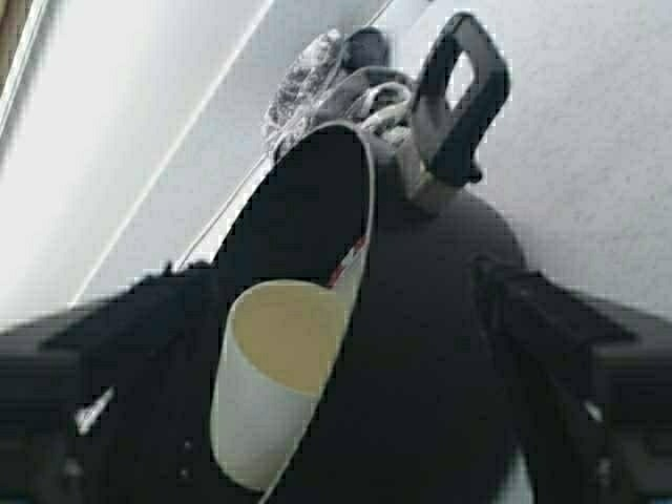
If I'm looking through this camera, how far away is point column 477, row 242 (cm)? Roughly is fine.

27

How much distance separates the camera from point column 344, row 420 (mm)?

216

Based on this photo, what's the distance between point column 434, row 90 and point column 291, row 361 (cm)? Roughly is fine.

13

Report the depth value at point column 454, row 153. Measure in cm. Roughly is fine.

24

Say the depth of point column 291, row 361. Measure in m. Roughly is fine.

0.29

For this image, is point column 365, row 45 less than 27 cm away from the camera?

No

